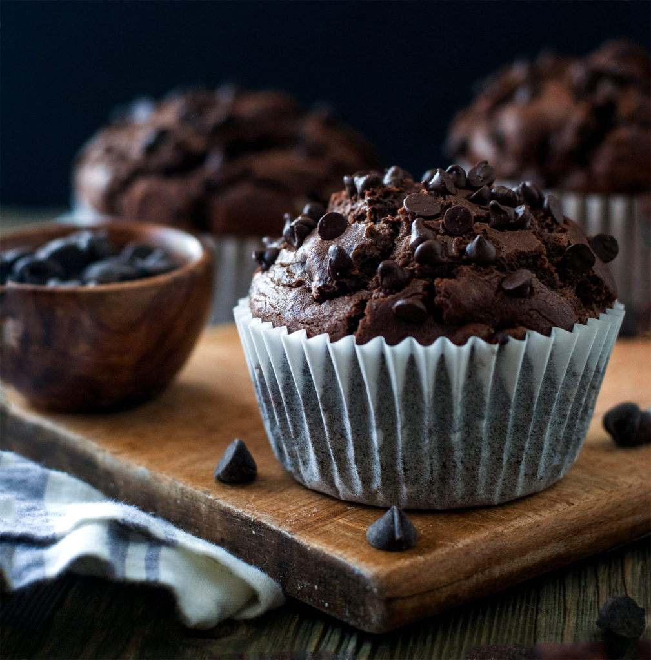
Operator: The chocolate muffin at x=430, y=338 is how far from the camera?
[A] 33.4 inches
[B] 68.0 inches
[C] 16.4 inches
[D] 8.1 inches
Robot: D
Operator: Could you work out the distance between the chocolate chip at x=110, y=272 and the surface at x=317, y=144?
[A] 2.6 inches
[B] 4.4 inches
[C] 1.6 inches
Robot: B
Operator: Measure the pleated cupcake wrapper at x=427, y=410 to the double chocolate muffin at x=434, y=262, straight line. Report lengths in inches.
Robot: 1.0 inches
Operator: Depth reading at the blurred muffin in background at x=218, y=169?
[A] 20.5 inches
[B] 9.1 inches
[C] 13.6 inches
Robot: C
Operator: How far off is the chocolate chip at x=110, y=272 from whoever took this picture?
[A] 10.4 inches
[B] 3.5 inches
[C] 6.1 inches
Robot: A
